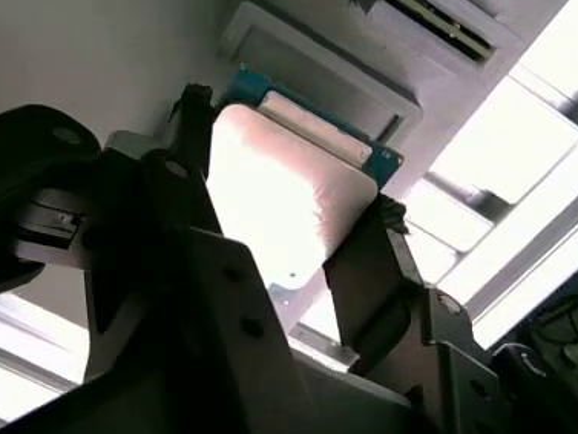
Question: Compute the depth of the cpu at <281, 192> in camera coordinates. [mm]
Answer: 144 millimeters from the camera.

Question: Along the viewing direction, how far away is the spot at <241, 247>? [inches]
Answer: That's 3.7 inches.

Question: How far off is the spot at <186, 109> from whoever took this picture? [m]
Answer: It's about 0.132 meters away.

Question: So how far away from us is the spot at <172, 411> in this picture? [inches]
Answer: Depth: 2.8 inches.

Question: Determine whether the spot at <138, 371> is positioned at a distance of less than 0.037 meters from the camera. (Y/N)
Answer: N

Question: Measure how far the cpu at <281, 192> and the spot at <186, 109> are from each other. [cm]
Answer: Roughly 3.0 centimeters in a straight line.

